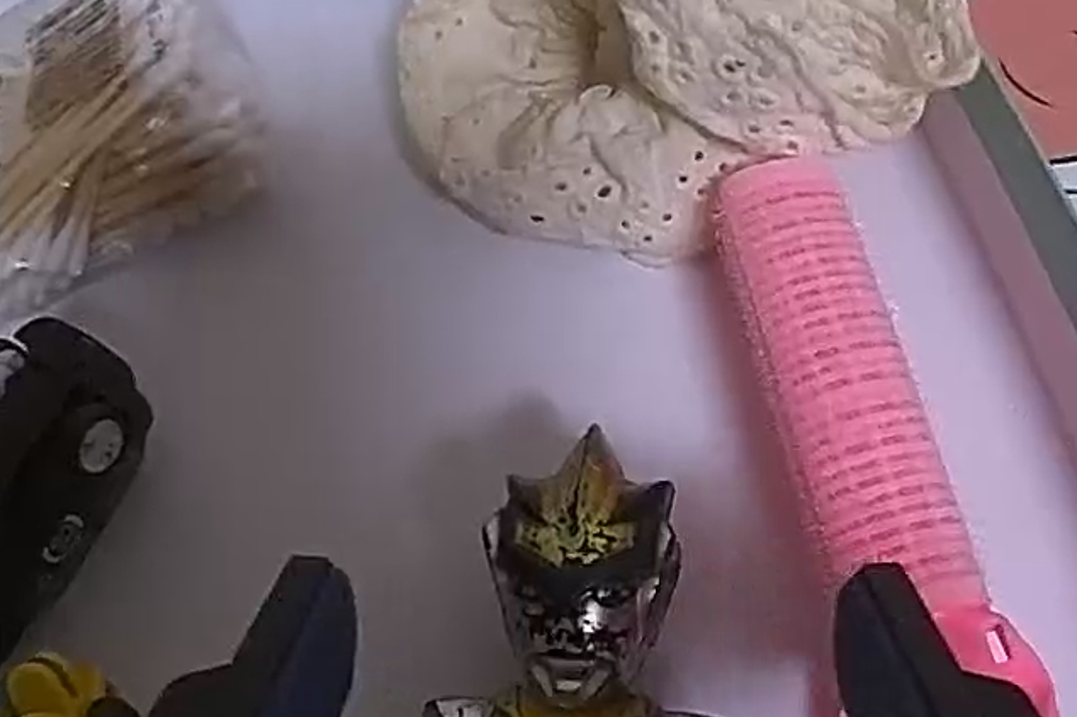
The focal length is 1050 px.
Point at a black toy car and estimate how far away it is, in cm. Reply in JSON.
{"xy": [33, 468], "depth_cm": 16.2}
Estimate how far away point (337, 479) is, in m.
0.184
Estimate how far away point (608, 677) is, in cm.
13.6
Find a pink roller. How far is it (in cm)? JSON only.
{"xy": [872, 483], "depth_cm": 14.8}
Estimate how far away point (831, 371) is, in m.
0.159
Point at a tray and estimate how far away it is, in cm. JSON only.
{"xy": [343, 361], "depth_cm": 19.6}
